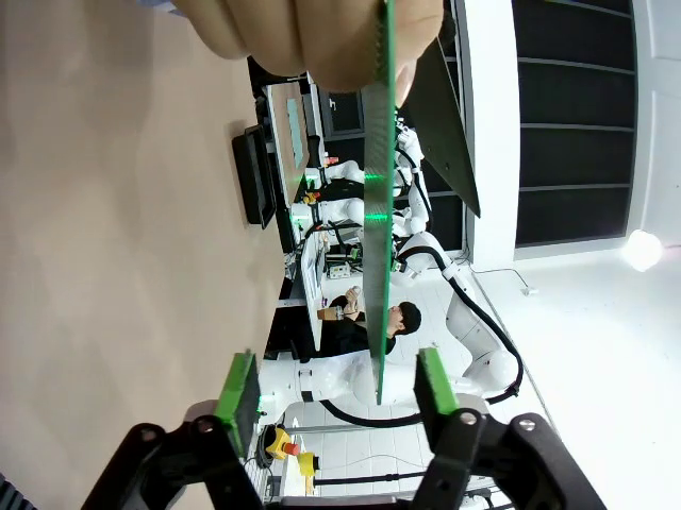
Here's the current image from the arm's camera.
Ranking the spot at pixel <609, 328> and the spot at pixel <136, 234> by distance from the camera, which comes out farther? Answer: the spot at pixel <609, 328>
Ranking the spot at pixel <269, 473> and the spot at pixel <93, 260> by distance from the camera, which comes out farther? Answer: the spot at pixel <269, 473>
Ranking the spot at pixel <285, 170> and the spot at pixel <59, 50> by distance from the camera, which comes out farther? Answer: the spot at pixel <285, 170>
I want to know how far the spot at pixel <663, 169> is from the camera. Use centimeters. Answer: approx. 388 centimeters
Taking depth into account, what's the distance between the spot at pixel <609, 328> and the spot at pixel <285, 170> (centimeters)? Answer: approx. 392 centimeters
